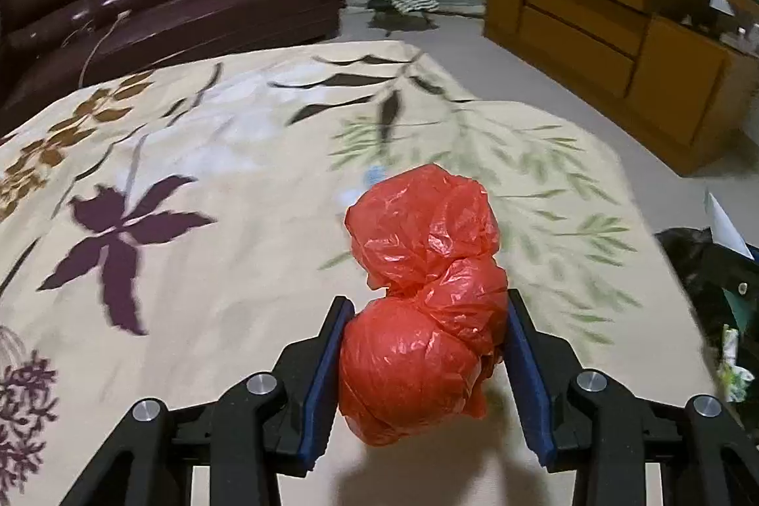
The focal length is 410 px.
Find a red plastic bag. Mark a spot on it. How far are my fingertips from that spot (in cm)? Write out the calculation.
Where the fingertips would meet: at (424, 311), depth ≈ 13.1 cm
Red plastic bag: at (417, 356), depth ≈ 8.9 cm
Forward = object depth - fingertip depth = 8.9 - 13.1 = -4.2 cm
Right of the fingertips ≈ -0.2 cm
Down from the fingertips ≈ 0.0 cm
Straight-line distance = √(forward² + right² + down²) = √((-4.2)² + (-0.2)² + 0.0²) = 4.2 cm
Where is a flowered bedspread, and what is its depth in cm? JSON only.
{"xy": [154, 234], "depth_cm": 19.8}
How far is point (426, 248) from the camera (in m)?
0.114
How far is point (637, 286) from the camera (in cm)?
18.9
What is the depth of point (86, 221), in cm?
20.0
